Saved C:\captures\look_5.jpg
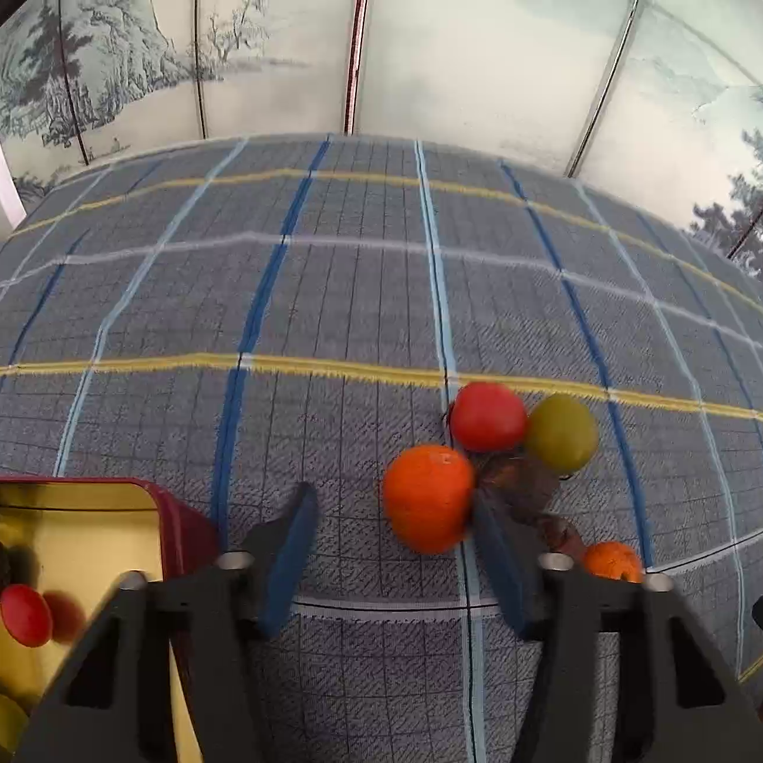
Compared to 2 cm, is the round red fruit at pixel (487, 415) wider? Yes.
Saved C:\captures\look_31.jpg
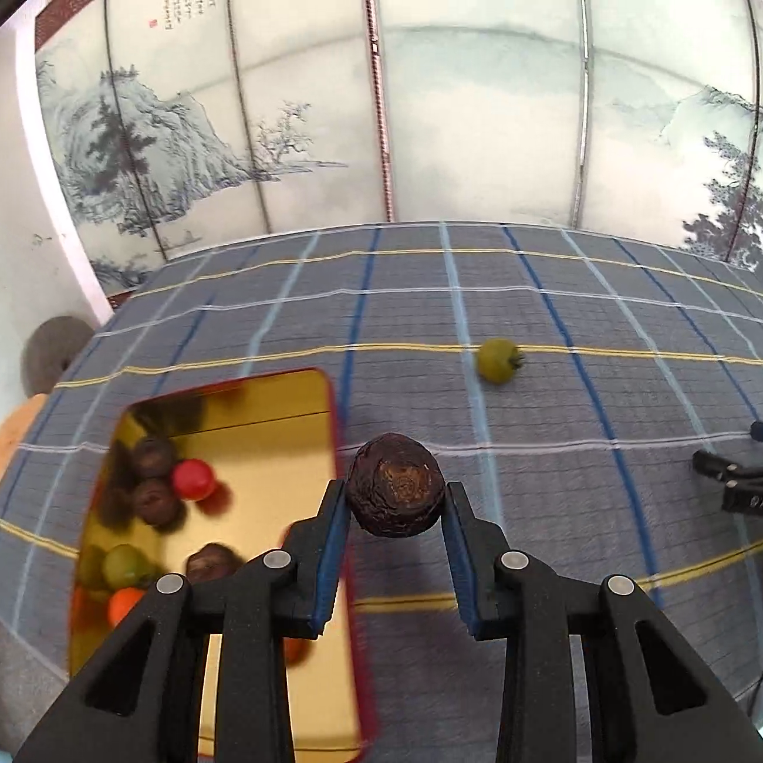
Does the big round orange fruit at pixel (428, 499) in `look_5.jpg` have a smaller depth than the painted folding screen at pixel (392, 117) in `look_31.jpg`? Yes.
